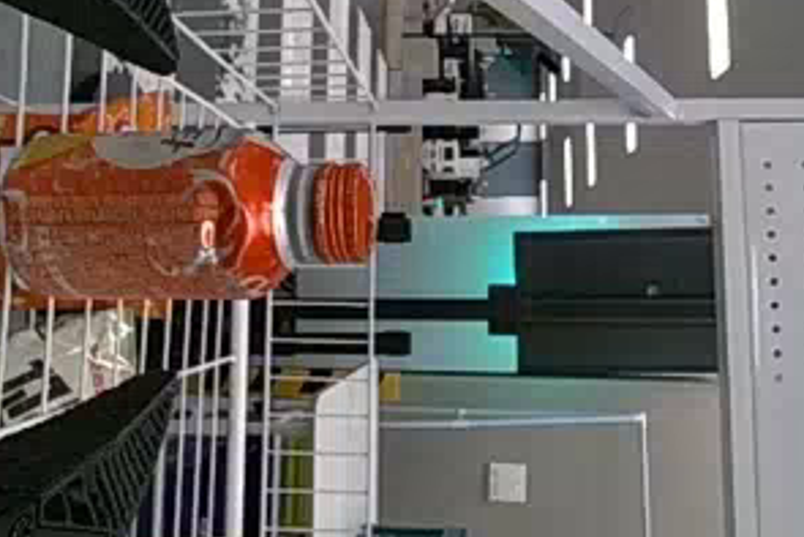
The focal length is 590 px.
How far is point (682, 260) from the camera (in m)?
1.302
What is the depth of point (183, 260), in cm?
20.2
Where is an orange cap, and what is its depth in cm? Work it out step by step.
Pixel: (344, 194)
Endpoints: (344, 164), (344, 263)
Size in the image = 263 - 164 = 99 px
True size: about 3.6 cm
Depth = focal length * true size / size in the image = 590 * 3.6 / 99 = 21.5 cm
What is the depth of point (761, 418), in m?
0.392
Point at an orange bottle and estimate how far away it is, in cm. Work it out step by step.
Pixel: (175, 216)
Endpoints: (1, 213), (374, 213)
Size in the image = 374 - 1 = 373 px
True size: about 12.8 cm
Depth = focal length * true size / size in the image = 590 * 12.8 / 373 = 20.2 cm
